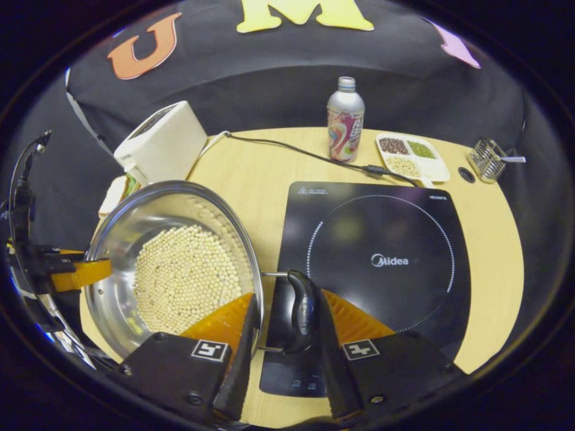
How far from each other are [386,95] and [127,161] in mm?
680

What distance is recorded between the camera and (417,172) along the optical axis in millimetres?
326

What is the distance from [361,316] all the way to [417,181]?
1.114ft

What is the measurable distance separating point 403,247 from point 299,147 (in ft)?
1.083

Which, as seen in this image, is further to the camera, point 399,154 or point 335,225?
point 399,154

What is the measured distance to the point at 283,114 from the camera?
51.2 centimetres

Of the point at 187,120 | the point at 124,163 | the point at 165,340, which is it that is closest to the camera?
the point at 165,340

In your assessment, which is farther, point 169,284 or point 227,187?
point 227,187

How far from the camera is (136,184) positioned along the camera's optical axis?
0.403m

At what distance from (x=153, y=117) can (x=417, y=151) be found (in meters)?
0.654

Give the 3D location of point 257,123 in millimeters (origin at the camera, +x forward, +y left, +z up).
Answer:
(544, 93, 329)

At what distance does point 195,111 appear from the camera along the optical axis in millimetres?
484

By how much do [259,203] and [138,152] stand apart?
269 millimetres

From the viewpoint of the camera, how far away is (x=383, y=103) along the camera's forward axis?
430 millimetres

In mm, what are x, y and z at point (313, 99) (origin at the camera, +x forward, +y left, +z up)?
(456, -76, 376)

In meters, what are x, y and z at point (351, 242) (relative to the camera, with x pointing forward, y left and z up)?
(0.239, -0.083, -0.039)

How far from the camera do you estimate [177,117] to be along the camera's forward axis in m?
0.325

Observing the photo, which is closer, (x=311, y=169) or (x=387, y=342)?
(x=387, y=342)

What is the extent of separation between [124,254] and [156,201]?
112mm

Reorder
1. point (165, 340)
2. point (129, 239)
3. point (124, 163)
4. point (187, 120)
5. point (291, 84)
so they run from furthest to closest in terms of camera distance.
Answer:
point (291, 84)
point (187, 120)
point (124, 163)
point (129, 239)
point (165, 340)

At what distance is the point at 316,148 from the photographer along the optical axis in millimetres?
417

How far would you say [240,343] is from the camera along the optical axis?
72mm

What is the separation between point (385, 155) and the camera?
365 mm
